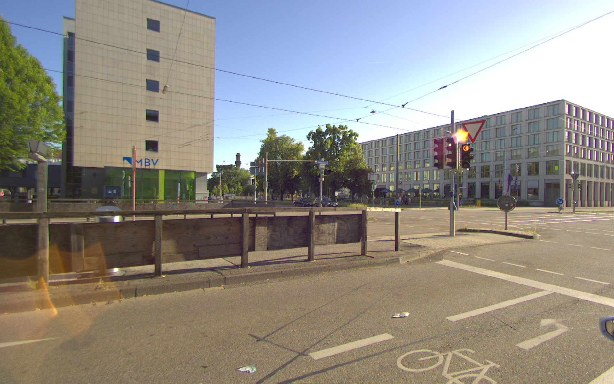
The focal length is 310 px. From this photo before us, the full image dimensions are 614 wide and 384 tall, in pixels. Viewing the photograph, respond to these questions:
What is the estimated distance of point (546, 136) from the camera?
238ft

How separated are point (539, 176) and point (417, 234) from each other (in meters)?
79.3

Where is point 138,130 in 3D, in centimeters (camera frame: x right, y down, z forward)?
(-1903, -686, 3511)

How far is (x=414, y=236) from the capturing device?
1062 centimetres

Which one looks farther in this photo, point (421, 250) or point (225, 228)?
point (421, 250)

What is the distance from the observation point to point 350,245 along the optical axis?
27.6 feet

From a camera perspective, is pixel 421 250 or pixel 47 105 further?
pixel 47 105

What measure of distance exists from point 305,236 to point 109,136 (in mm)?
35248

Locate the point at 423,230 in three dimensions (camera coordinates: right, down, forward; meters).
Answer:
(4.54, 1.40, 12.54)

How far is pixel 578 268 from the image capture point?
6.65 m

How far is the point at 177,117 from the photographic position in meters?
37.1

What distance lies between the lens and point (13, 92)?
73.3 feet

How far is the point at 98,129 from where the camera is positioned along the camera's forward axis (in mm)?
33182

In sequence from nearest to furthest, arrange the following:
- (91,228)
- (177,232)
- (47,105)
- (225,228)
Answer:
(91,228) < (177,232) < (225,228) < (47,105)

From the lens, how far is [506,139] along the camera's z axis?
79.6 metres

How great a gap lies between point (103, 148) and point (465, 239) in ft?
118

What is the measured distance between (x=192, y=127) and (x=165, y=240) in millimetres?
35879

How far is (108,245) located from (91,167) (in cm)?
3489

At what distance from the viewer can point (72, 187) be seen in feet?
143

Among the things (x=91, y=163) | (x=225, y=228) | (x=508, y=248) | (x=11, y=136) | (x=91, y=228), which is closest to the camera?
(x=91, y=228)

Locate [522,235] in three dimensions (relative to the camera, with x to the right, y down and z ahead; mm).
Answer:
(7750, 1433, 11431)

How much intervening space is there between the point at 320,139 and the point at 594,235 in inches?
2200

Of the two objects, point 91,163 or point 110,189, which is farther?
point 91,163
